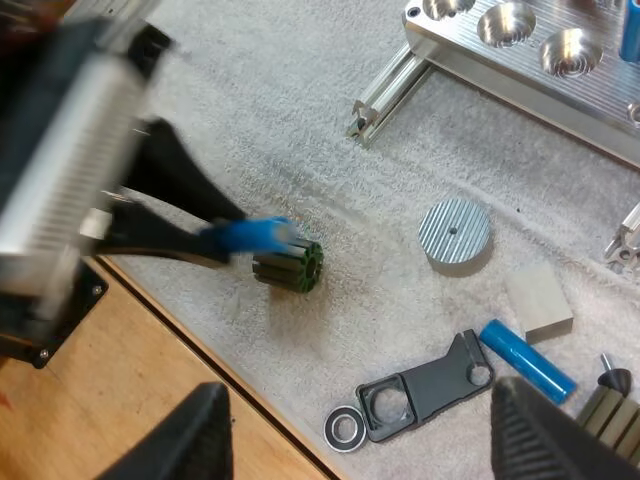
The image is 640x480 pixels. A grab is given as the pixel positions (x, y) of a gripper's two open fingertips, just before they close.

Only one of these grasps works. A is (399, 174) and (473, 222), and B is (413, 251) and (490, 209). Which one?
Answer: B

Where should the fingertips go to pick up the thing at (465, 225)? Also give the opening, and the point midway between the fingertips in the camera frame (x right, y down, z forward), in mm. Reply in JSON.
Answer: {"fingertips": [[412, 258], [505, 225]], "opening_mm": 70, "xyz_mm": [95, -5, 444]}

